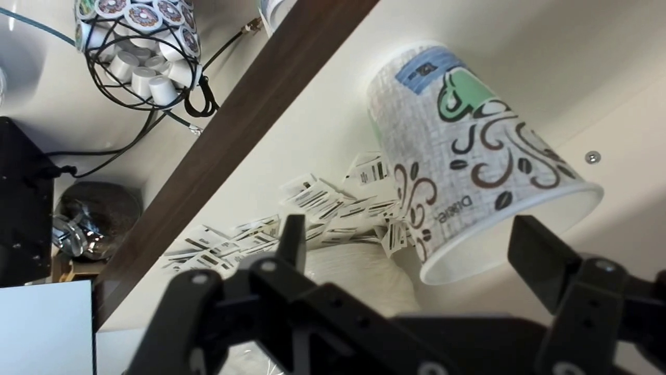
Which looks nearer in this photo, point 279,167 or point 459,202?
point 459,202

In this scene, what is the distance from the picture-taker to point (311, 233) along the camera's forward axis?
0.362 metres

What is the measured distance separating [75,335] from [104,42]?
415mm

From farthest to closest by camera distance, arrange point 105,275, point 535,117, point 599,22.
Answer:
point 105,275, point 535,117, point 599,22

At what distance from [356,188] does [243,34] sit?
0.614 meters

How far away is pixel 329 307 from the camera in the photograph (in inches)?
3.53

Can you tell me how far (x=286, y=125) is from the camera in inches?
9.13

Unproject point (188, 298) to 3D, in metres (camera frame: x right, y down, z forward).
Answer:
(-0.038, 0.028, 0.099)

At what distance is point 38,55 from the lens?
786mm

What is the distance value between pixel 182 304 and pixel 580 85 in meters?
0.338

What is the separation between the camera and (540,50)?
0.252 m

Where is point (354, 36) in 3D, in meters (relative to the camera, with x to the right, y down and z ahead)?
(0.009, -0.078, 0.195)

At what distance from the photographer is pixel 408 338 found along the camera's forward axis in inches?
3.02

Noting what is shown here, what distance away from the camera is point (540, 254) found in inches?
5.42

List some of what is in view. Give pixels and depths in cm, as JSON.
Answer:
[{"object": "cup", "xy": [468, 135], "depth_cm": 16.1}]

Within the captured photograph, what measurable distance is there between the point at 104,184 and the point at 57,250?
22.1cm

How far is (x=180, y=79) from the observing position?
0.659m

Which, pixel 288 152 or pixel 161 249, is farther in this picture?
pixel 161 249
